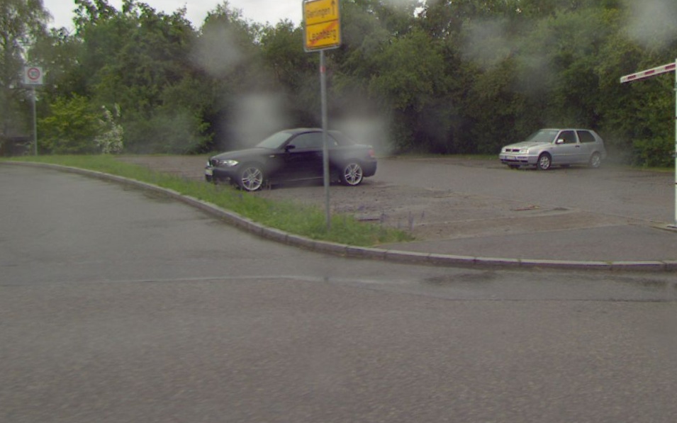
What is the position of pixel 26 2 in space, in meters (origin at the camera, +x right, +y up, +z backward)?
(-19.24, 12.41, -42.79)

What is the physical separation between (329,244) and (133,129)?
1156 inches

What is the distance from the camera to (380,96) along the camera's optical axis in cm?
3217

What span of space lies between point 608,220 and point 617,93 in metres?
17.7

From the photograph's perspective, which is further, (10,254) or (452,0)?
(452,0)

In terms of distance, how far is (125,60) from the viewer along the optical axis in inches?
1512

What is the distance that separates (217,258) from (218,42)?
104 ft

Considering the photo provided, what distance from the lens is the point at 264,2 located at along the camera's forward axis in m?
8.77

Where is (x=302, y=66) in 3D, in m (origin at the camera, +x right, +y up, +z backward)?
(-1.79, 6.99, -34.74)

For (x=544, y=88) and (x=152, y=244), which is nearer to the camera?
(x=152, y=244)

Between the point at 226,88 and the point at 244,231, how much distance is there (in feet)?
88.6

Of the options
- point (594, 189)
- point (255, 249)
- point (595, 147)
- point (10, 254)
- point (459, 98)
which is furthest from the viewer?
point (459, 98)

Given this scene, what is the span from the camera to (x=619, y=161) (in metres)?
24.8

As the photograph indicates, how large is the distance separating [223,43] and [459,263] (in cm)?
3238

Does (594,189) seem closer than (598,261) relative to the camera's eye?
No

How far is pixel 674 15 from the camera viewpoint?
26263 millimetres

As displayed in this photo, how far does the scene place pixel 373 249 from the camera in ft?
26.8

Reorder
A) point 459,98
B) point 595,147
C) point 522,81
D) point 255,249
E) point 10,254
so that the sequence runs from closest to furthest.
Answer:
point 10,254, point 255,249, point 595,147, point 522,81, point 459,98

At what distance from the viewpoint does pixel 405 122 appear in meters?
32.7

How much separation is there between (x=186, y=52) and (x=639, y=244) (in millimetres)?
33963

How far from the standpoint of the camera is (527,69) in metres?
28.2

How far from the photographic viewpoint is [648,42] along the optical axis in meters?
24.5

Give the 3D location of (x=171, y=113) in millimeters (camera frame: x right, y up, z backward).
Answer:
(-8642, 4864, -36129)
